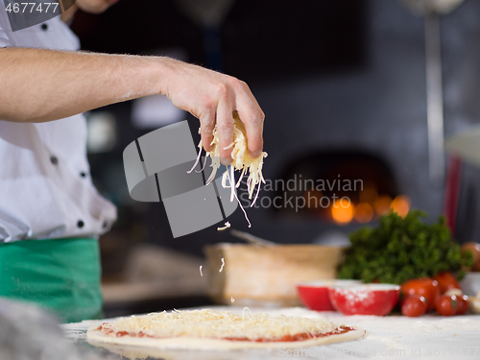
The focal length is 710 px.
Is it more than 200 centimetres from the camera to the pizza dough? Yes or no?
no

What is the depth value of the surface at (38, 183)? No need to be exact. Don't use digits.
one hundred six centimetres

Using depth, how far is the bunch of parsley located at (402, 251) from the pizza dough located at (220, 331)? No need to be exact. Don't use digits.
forty-six centimetres

quick check: the round dough base or the bunch of parsley closer to cam?
the round dough base

At what distance from the camera does the red bowl located at (365, 299) appear? No need to be exact. Don't use digits.
one hundred ten centimetres

